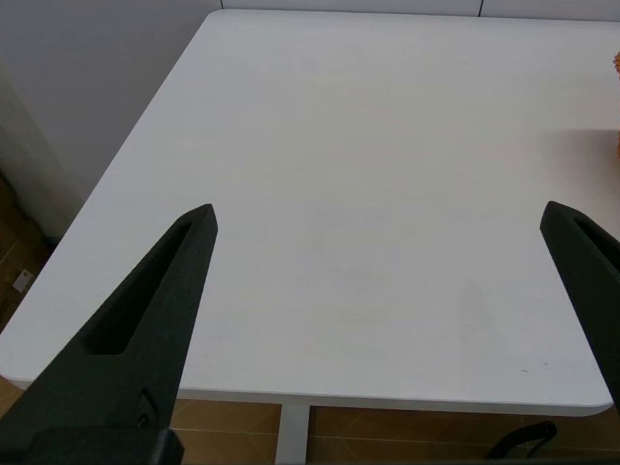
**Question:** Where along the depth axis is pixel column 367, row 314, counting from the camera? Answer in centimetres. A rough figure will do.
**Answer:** Approximately 31 centimetres.

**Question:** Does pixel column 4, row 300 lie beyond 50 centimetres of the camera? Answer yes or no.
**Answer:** yes

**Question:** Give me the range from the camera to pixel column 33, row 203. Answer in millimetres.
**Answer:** Looks like 1136 millimetres.

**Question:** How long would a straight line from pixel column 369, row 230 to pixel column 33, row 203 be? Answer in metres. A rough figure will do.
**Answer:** The distance is about 1.07 metres.

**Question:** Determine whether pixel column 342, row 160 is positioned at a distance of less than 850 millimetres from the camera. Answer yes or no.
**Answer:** yes

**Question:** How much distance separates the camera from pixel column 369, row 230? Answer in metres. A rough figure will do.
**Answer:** The depth is 0.36 metres.

